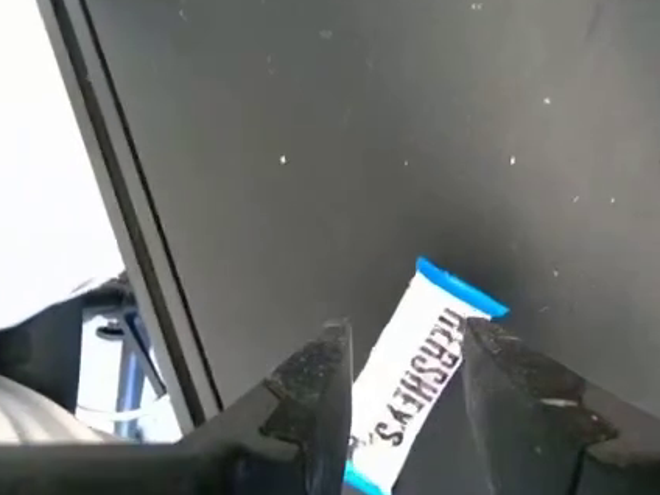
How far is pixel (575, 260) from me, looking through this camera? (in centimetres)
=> Around 16.3 cm.
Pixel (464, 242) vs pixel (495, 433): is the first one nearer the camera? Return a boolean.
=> False
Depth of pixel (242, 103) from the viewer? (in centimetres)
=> Its depth is about 19.8 cm.
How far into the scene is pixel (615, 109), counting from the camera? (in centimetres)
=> It's about 16.0 cm away.
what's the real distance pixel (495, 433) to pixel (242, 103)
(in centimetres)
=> 15.5 cm
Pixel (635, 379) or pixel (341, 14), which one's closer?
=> Pixel (635, 379) is nearer the lens.
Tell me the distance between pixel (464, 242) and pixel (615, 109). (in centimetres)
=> Approximately 6.5 cm.
